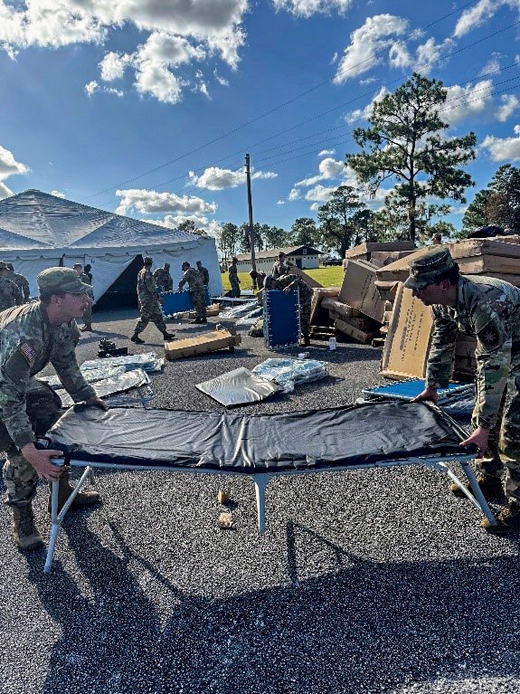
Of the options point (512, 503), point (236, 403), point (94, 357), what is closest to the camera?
point (512, 503)

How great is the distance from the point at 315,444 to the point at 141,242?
64.5ft

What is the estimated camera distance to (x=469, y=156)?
27.0m

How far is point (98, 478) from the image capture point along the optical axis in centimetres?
374

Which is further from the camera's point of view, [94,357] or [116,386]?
[94,357]

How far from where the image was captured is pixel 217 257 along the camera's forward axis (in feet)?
71.2

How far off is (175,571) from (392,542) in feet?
4.53

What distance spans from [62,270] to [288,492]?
237cm

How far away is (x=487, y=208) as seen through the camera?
4606cm

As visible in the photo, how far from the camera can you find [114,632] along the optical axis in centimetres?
207

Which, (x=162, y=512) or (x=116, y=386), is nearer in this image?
(x=162, y=512)

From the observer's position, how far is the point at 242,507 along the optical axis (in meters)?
3.13

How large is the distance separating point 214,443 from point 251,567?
0.79 metres

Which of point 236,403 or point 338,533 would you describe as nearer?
point 338,533

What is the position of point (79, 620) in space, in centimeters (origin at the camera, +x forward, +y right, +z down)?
(216, -96, 146)

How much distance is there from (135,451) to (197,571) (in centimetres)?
82

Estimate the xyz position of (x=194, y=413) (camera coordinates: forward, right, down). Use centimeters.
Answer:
(339, -55, 56)

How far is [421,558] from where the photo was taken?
2461 millimetres

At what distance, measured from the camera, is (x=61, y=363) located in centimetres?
303

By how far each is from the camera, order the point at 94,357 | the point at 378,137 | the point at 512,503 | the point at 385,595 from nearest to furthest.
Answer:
1. the point at 385,595
2. the point at 512,503
3. the point at 94,357
4. the point at 378,137

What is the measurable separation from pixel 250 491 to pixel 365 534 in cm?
101

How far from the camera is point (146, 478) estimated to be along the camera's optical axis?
3.66 m

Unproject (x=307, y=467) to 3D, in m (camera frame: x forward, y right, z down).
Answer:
(2.36, 0.27, 0.70)
